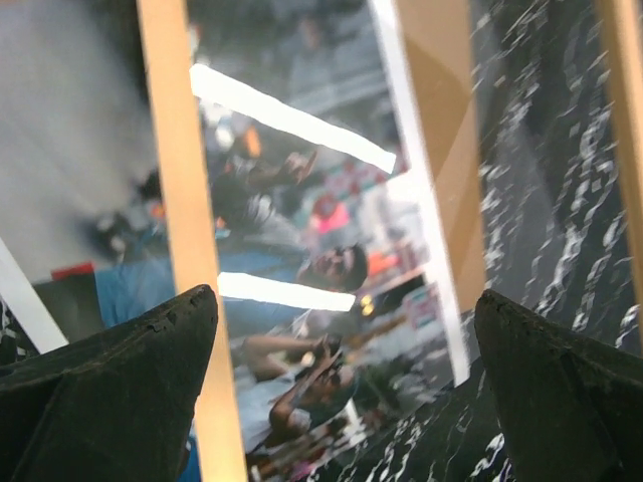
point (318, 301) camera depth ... 0.342 m
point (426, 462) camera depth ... 0.438 m
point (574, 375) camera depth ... 0.081 m
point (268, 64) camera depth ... 0.285 m
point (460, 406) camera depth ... 0.435 m
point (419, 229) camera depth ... 0.356 m
